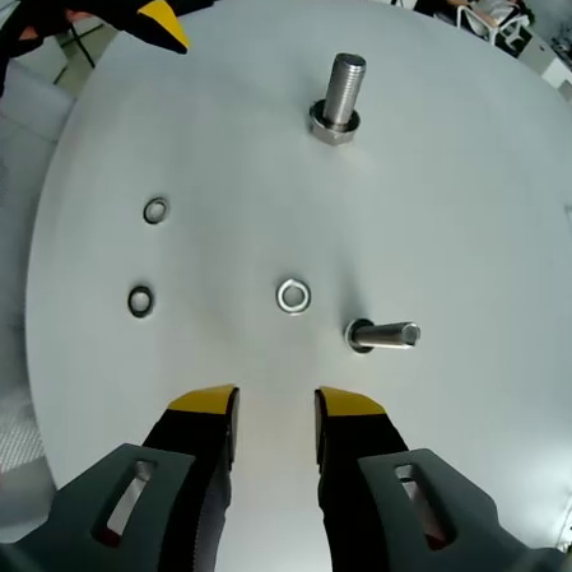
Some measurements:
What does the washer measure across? 0.019 m
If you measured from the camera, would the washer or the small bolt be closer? the small bolt
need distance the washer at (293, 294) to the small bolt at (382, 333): 0.055 m
